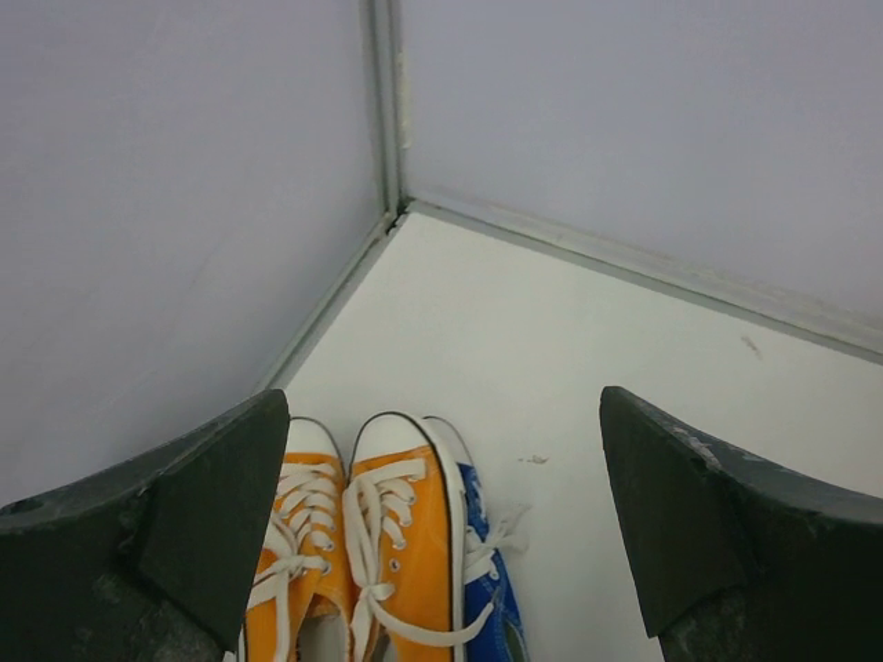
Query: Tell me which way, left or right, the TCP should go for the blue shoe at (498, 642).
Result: right
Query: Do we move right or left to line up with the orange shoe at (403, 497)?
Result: left
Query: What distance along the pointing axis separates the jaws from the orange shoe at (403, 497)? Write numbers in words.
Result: three inches
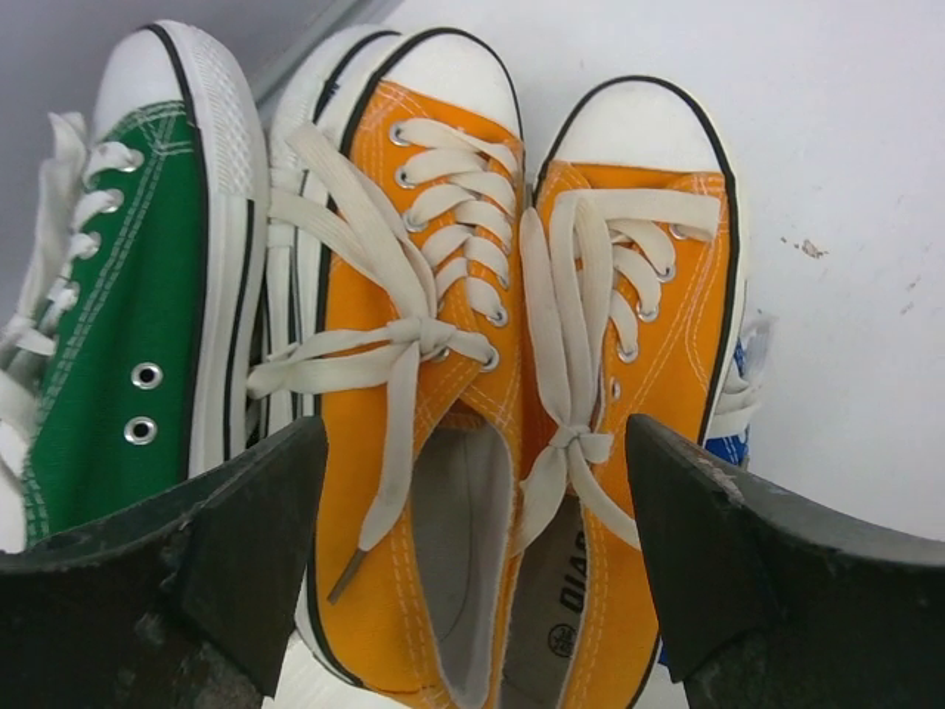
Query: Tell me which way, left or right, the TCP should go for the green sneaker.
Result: left
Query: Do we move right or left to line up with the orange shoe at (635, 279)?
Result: right
